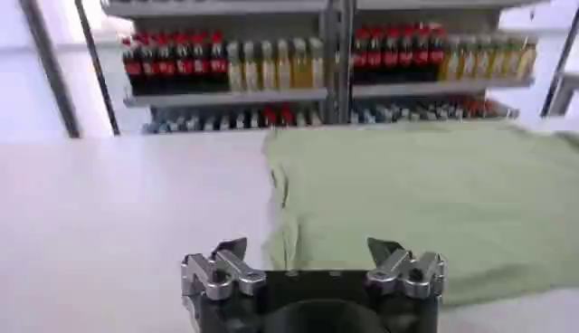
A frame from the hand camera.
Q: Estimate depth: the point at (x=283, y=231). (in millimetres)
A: 347 mm
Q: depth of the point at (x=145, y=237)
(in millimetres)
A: 345 mm
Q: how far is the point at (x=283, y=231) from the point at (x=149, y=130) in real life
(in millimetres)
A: 1247 mm
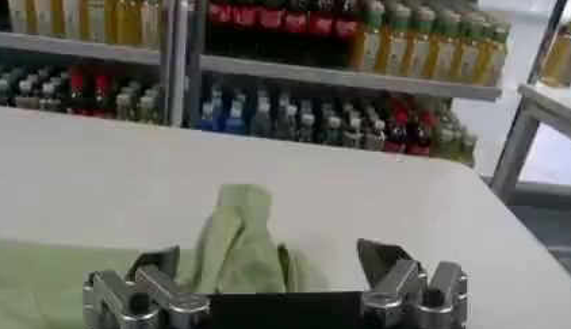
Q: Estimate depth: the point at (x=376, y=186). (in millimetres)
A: 534 mm
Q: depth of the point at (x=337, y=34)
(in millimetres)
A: 1269 mm
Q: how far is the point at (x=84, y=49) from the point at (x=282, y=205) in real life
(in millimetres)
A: 998 mm
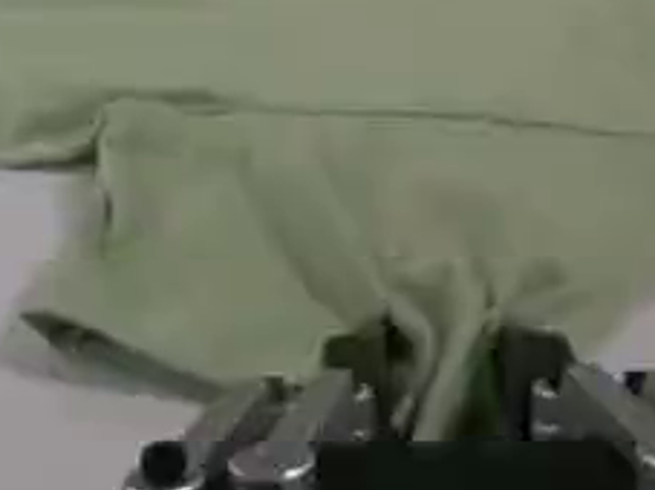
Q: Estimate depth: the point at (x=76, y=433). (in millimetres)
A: 259 mm
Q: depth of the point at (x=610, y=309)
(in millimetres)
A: 281 mm
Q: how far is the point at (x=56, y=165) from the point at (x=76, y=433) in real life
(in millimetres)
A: 130 mm
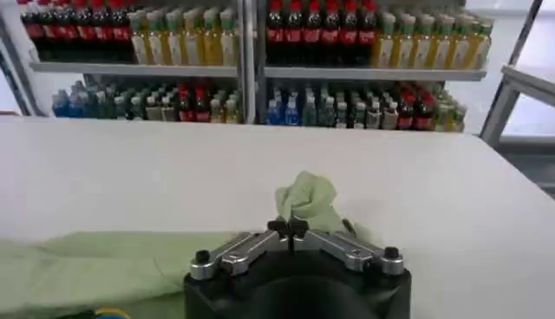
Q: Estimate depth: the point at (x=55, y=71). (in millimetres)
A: 1194 mm
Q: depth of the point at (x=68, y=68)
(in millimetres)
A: 1174 mm
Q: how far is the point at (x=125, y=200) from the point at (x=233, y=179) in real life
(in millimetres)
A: 132 mm
